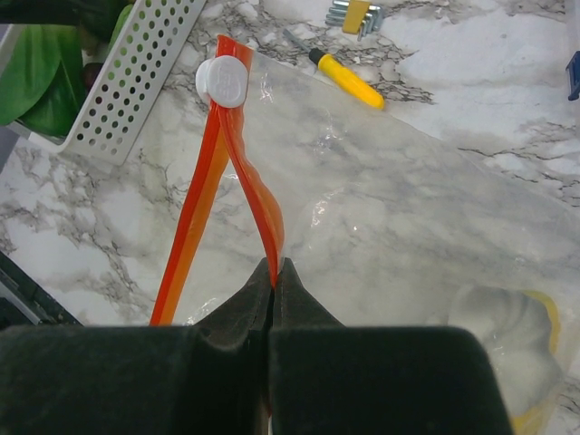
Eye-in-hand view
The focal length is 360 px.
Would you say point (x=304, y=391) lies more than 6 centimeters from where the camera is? No.
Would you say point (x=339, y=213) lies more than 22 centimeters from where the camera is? Yes.
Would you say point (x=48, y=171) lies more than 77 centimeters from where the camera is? No.
